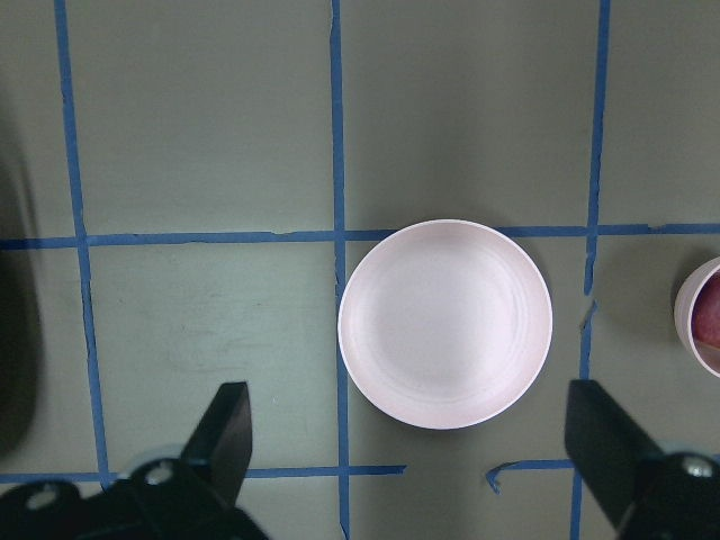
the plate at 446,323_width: 199 millimetres
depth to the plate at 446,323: 507 millimetres
